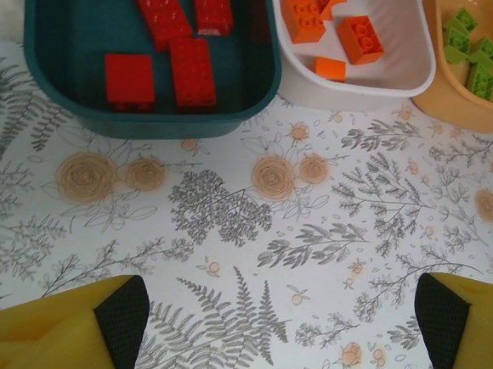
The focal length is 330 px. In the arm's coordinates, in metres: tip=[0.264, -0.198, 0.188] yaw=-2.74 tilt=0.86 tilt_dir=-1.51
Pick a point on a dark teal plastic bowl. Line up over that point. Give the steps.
Dark teal plastic bowl: at (82, 17)
Where the gripper would land: (196, 288)
Offset right in the picture ≈ -0.110 m
Offset up in the picture ≈ 0.213 m
Picture right, in the arm's axes = (cos(yaw), sin(yaw)) = (cos(-2.74), sin(-2.74)) = (-0.920, -0.391)
Picture up, in the arm's axes = (-sin(yaw), cos(yaw)) = (0.391, -0.920)
Move = offset right · picture right + offset up · picture up = -0.110 · (-0.920, -0.391) + 0.213 · (0.391, -0.920) = (0.184, -0.153) m
New position = tip + move = (0.264, -0.198) + (0.184, -0.153) = (0.448, -0.351) m
Distance to move = √(0.184² + (-0.153)²) = 0.239 m
Lined up before moving (within 0.02 m)? 0.239 ≥ 0.02, so no
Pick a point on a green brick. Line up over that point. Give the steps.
Green brick: at (456, 41)
Where the gripper would land: (196, 288)
Offset right in the picture ≈ 0.289 m
Offset up in the picture ≈ 0.281 m
Picture right, in the arm's axes = (cos(yaw), sin(yaw)) = (cos(-2.74), sin(-2.74)) = (-0.920, -0.391)
Picture up, in the arm's axes = (-sin(yaw), cos(yaw)) = (0.391, -0.920)
Move = offset right · picture right + offset up · picture up = 0.289 · (-0.920, -0.391) + 0.281 · (0.391, -0.920) = (-0.156, -0.372) m
New position = tip + move = (0.264, -0.198) + (-0.156, -0.372) = (0.108, -0.570) m
Distance to move = √((-0.156)² + (-0.372)²) = 0.403 m
Lined up before moving (within 0.02 m)? 0.403 ≥ 0.02, so no
